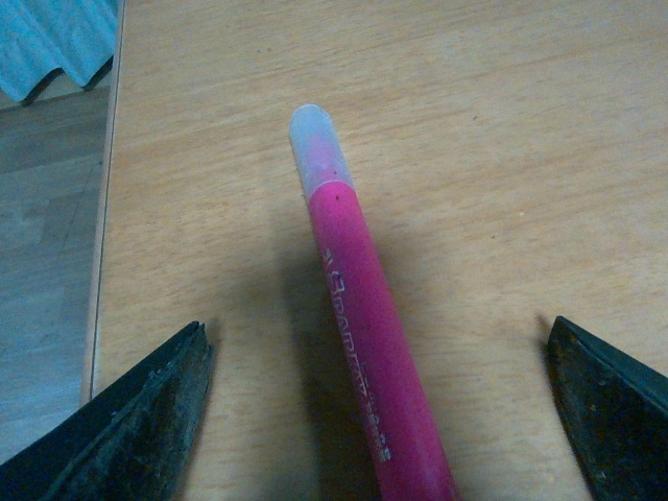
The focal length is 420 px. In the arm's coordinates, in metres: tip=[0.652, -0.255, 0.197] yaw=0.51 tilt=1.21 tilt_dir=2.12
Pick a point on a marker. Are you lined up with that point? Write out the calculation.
Marker: pixel (360, 314)
Going straight down, the gripper lands at: (369, 343)
Offset right in the image ≈ -0.002 m
Offset up in the image ≈ 0.000 m
Image right, in the arm's axes = (cos(yaw), sin(yaw)) = (cos(0.51), sin(0.51)) = (0.873, 0.488)
Image up, in the arm's axes = (-sin(yaw), cos(yaw)) = (-0.488, 0.873)
Move = offset right · image right + offset up · image up = -0.002 · (0.873, 0.488) + 0.000 · (-0.488, 0.873) = (-0.002, -0.001) m
Target = tip + move = (0.652, -0.255) + (-0.002, -0.001) = (0.650, -0.256) m
Distance to move = √((-0.002)² + (-0.001)²) = 0.002 m
Lined up (within 0.02 m)? 0.002 < 0.02, so yes
